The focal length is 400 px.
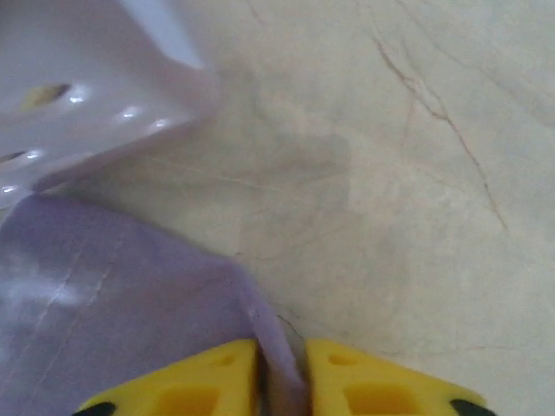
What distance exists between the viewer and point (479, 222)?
0.091 m

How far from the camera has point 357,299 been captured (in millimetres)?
93

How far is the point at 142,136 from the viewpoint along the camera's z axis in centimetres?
9.2

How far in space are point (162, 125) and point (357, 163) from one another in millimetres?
45

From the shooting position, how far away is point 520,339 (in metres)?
0.093

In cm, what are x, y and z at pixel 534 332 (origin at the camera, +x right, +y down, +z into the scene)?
(6.0, 2.9, 9.3)

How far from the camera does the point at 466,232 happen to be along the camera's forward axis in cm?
9.2

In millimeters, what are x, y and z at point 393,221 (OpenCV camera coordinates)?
(26, 3, 92)

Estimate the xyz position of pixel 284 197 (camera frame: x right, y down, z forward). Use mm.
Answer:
(2, -2, 92)

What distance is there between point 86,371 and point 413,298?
7.7 centimetres

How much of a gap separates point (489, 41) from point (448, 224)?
4.2cm

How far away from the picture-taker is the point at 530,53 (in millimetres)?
89

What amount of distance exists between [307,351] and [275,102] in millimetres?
55

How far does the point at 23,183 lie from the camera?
0.292 feet

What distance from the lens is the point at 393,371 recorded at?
0.073 meters

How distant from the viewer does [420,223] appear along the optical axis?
0.092 meters

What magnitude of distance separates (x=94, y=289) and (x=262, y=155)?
0.161ft

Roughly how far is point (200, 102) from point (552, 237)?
8.6 cm
